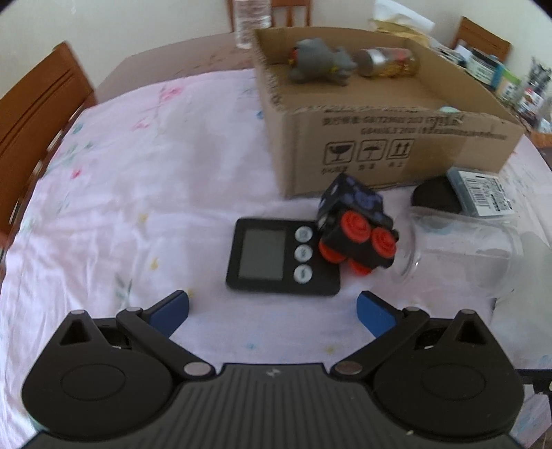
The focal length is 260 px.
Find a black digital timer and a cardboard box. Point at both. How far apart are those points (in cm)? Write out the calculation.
Black digital timer: at (275, 256), depth: about 15.8 cm
Cardboard box: at (384, 131), depth: about 14.2 cm
Gap across the image: about 10.4 cm
Depth gap = 15.8 - 14.2 = 1.6 cm
Straight-line distance = sqrt(gap across the image^2 + depth gap^2) = sqrt(10.4^2 + 1.6^2) = 10.5 cm
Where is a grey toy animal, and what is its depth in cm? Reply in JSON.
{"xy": [311, 61], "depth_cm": 23.1}
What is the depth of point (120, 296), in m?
0.147
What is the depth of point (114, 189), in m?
0.199
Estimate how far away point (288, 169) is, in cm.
16.1
